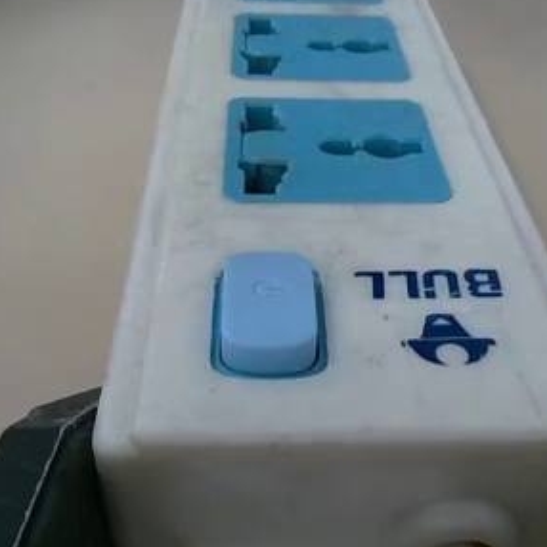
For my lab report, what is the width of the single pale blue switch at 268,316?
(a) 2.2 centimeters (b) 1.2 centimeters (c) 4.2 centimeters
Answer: b
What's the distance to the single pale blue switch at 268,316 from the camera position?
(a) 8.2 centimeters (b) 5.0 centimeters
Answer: a
